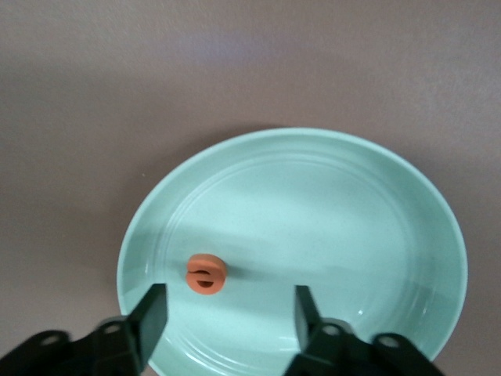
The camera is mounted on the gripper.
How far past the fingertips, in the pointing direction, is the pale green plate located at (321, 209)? About 0.020 meters.
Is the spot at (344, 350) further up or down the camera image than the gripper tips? Down.
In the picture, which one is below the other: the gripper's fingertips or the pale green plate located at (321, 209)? The gripper's fingertips.
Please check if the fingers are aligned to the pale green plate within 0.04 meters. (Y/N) N.
